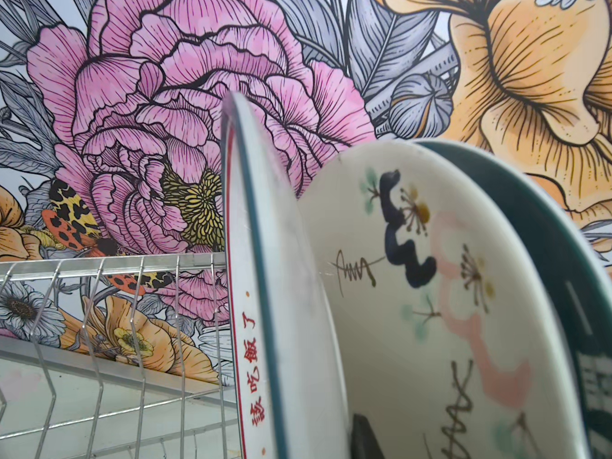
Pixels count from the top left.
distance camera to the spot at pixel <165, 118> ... 30 centimetres
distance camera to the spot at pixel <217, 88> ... 28 centimetres
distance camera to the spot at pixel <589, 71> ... 22 centimetres
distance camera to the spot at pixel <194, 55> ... 27 centimetres
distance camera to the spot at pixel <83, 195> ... 36 centimetres
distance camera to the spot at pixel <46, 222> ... 39 centimetres
